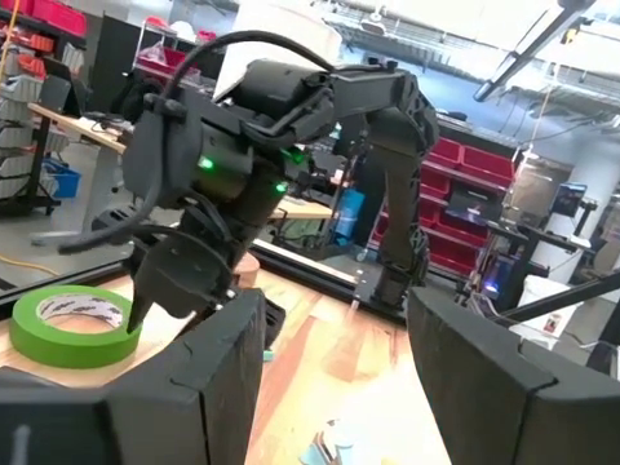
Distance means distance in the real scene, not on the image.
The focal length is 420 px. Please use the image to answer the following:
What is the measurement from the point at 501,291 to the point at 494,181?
1149mm

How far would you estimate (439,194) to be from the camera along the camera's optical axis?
4.33 m

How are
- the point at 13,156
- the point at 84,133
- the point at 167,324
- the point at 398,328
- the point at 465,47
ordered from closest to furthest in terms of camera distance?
the point at 167,324 < the point at 398,328 < the point at 84,133 < the point at 13,156 < the point at 465,47

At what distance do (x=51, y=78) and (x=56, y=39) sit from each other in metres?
0.34

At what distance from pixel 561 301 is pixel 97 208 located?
3082 mm

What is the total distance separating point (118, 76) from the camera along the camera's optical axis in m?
4.70

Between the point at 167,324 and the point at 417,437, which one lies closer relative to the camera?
the point at 417,437

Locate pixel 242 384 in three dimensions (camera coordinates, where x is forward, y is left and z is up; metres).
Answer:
(0.079, 0.013, -0.029)

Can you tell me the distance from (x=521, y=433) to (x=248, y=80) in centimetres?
31.1

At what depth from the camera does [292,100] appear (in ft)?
1.02

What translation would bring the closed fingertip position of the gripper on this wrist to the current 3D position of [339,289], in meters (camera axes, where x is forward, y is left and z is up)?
(0.680, -0.046, -0.088)

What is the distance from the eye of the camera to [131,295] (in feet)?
1.75

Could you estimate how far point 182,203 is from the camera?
0.29m

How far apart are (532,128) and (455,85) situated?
1.05 metres

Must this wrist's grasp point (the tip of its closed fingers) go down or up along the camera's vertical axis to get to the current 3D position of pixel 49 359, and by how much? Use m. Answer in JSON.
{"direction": "down", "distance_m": 0.093}

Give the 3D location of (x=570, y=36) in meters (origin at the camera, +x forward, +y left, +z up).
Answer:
(4.270, -2.637, 1.984)

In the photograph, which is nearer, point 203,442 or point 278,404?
point 203,442

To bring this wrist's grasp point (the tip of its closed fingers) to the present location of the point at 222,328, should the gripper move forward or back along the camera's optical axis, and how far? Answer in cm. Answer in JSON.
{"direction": "back", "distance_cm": 3.0}

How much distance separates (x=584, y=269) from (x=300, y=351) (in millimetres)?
4248

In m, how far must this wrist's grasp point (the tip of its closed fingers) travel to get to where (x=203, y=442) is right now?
0.06

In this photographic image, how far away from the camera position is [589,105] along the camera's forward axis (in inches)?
188.63

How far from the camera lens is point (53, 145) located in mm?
3139

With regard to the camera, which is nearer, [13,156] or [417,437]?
[417,437]

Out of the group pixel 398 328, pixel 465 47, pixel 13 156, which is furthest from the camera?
pixel 465 47

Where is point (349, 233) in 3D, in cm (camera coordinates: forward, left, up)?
(390.3, -36.3, -0.7)

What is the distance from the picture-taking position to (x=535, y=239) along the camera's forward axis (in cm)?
377.5

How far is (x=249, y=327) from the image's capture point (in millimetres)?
83
